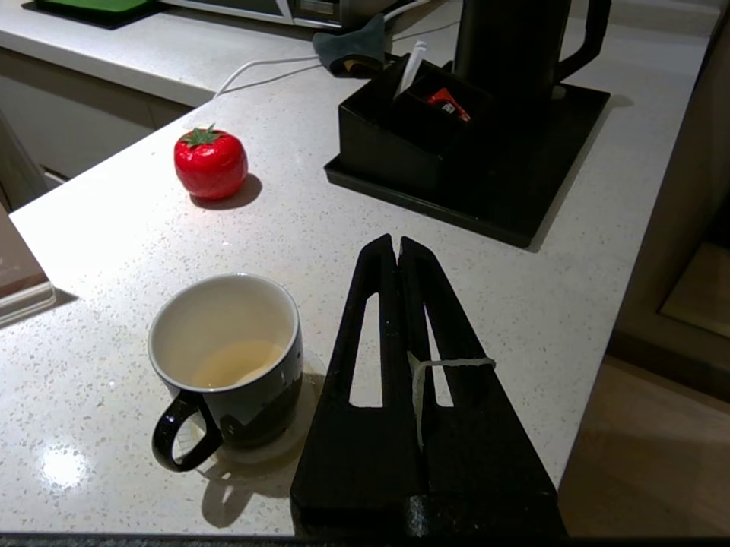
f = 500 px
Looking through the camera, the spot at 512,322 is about 16.3 inches away.
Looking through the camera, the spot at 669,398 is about 52.5 inches away.
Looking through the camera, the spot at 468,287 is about 17.4 inches away.
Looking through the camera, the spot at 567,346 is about 15.6 inches away.
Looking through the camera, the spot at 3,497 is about 12.7 inches away.
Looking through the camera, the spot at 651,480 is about 46.5 inches away.
